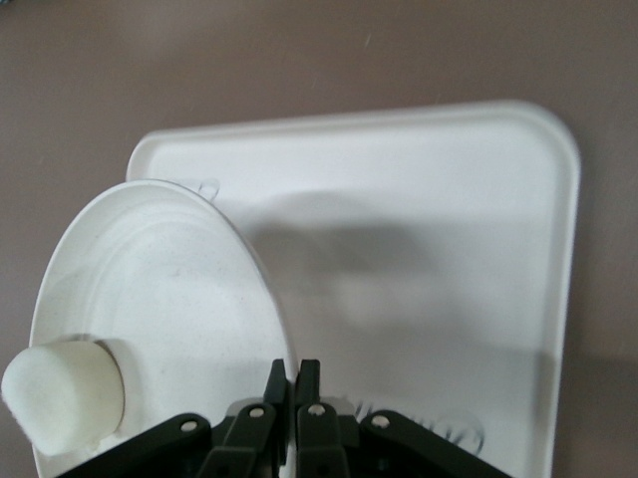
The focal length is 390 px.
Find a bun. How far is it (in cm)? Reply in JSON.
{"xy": [63, 397], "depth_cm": 19.8}
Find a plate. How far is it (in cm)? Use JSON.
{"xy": [170, 289], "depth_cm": 20.6}
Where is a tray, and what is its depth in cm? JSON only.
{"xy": [449, 240], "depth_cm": 19.8}
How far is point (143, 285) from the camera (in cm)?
21.3
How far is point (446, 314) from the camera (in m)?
0.201
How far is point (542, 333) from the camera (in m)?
0.180
